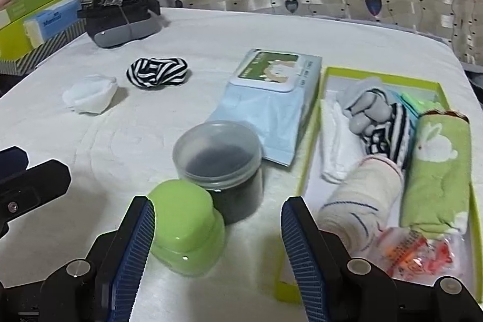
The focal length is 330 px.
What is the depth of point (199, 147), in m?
0.257
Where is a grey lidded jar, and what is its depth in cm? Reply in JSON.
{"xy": [220, 165], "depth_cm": 23.8}
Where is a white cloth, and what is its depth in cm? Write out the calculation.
Location: (89, 93)
Opposite edges: (88, 114), (91, 75)
Span in pixels = sqrt((91 - 88)**2 + (114 - 75)**2) = 39 px
Real span ~ 5.0 cm
Depth = focal length * real span / span in pixels = 330 * 5.0 / 39 = 42.3 cm
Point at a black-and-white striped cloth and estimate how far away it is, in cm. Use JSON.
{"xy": [158, 72], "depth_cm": 43.6}
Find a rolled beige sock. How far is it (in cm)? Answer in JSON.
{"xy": [359, 197], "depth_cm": 20.6}
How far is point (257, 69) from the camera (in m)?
0.321
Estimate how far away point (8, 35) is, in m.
0.604
